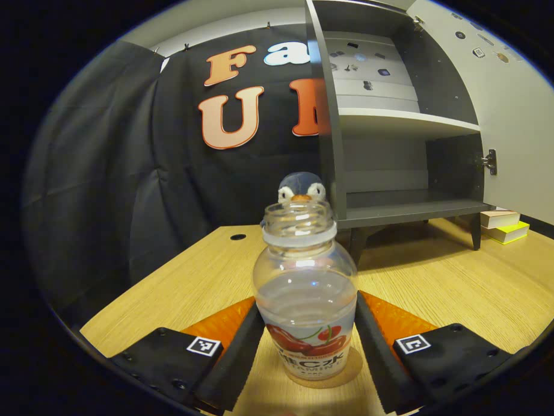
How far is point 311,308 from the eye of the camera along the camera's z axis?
9.5 centimetres

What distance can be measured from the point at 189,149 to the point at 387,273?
98.0cm

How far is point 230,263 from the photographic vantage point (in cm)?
49.6

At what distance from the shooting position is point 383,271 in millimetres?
337

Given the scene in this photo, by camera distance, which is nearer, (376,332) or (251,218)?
(376,332)

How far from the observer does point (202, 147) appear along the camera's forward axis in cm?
84.0

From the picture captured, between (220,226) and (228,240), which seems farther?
(220,226)

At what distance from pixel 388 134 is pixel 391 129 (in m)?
0.078

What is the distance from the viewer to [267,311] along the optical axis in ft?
0.343

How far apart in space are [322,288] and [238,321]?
0.059 meters

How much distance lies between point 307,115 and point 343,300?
0.769 m

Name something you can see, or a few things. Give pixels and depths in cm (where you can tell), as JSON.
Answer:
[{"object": "toy penguin", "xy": [301, 188], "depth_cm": 38.6}, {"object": "round coaster", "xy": [353, 366]}, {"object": "counter", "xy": [464, 291], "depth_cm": 18.0}, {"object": "bottle", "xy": [306, 291], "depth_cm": 9.9}]

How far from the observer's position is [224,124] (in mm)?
785

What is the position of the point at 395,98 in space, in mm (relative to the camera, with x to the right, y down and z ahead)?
(384, -439, 474)

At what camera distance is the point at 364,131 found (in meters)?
0.411

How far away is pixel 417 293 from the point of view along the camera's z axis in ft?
0.767

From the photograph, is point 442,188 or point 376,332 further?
point 442,188

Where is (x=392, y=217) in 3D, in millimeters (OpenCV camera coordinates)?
(199, 18, 295)
